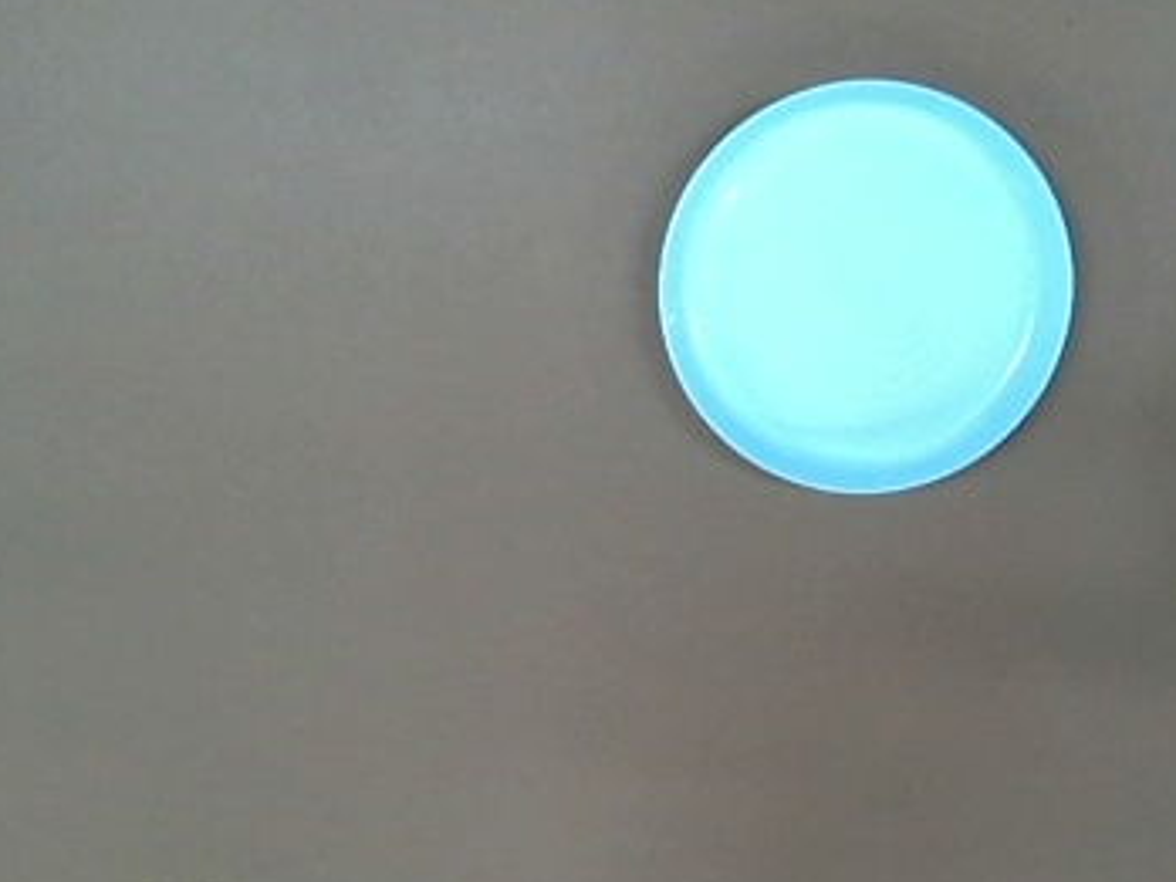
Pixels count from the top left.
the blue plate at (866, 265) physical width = 186 mm
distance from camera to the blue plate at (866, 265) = 598 mm
